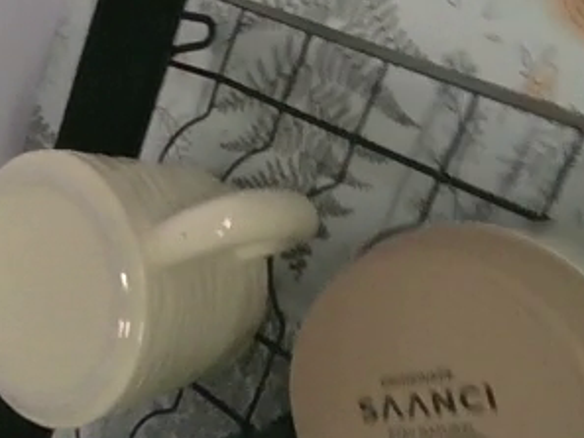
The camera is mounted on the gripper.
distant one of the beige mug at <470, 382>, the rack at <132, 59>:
the rack
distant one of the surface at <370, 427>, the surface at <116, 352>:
the surface at <116, 352>
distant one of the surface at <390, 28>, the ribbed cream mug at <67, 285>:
the surface at <390, 28>
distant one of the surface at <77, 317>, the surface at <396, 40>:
the surface at <396, 40>
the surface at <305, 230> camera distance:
304 mm
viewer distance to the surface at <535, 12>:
314 mm
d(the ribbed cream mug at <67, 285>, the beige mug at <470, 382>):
142 mm
